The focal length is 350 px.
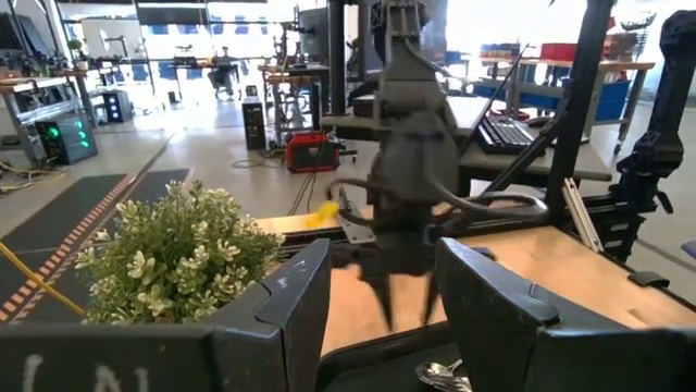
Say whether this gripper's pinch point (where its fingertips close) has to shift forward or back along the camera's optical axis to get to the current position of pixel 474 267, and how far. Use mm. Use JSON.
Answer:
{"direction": "back", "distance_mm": 27}

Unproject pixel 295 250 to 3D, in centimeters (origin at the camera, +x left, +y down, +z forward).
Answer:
(9.9, 9.2, 62.9)

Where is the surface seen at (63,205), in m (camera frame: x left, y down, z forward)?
(2.345, 0.046, 2.834)

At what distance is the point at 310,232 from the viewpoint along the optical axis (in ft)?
2.274

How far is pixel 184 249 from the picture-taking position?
286 millimetres

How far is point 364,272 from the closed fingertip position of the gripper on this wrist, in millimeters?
282

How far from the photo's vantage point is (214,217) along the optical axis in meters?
0.304

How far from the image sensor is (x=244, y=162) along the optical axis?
3.830m

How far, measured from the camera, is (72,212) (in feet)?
8.888

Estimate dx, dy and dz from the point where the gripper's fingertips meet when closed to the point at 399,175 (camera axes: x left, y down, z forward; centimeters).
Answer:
(-3.2, -4.0, 19.4)

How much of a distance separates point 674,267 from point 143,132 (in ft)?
19.090

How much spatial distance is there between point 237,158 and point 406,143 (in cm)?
389.9

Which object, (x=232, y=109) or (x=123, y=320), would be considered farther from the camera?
(x=232, y=109)

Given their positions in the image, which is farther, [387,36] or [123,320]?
[387,36]

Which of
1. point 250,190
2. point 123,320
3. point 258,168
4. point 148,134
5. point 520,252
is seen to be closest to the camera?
point 123,320

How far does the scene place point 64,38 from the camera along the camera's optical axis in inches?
178.99

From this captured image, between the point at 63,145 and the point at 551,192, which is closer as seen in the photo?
the point at 551,192

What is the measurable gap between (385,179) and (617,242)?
76.6 cm

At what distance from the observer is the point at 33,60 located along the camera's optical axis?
4.177 metres

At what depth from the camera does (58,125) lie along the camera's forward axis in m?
3.645

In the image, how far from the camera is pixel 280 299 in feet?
0.223

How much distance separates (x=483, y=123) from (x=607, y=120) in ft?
11.663

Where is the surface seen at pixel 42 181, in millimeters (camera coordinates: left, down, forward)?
(2941, -175, 3315)

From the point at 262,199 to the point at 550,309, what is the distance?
9.687 feet

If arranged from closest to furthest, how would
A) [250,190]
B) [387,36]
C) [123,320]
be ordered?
1. [123,320]
2. [387,36]
3. [250,190]

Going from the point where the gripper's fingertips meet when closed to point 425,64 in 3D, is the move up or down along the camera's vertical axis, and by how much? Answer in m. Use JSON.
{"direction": "up", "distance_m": 0.175}

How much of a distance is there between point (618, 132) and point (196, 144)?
507.6 cm
